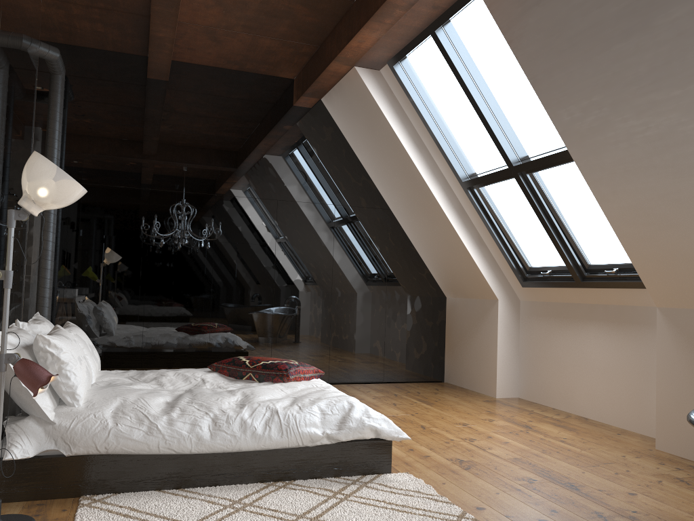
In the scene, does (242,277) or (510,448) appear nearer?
(510,448)

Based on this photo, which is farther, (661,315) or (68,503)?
(661,315)

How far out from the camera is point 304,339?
6.61 metres

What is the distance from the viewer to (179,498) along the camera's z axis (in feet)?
9.54

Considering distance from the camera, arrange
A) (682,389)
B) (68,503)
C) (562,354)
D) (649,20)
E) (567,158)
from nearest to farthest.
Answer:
(68,503)
(649,20)
(682,389)
(567,158)
(562,354)

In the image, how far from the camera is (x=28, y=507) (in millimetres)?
2754

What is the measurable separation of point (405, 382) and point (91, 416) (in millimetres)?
4505

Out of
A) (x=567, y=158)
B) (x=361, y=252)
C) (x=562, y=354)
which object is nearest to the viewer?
(x=567, y=158)

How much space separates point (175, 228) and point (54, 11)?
2.22 m

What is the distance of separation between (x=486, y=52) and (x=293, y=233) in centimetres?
292

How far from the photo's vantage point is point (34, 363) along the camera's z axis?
2.49 m

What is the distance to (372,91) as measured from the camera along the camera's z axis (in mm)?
5792

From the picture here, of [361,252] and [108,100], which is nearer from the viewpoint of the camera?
[108,100]

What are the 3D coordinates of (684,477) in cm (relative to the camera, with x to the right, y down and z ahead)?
(201, 129, 357)

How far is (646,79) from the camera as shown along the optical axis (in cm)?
329

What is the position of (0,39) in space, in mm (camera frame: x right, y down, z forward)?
(-2126, -1353, 3686)

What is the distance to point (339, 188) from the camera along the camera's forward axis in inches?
268

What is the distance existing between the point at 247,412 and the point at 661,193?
9.11 ft

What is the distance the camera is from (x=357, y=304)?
6.82m

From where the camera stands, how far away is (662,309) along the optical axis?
4.25 meters

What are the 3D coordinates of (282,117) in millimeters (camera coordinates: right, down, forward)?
(-705, -1577, 6614)

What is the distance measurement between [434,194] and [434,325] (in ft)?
6.08

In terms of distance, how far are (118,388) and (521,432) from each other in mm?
2959
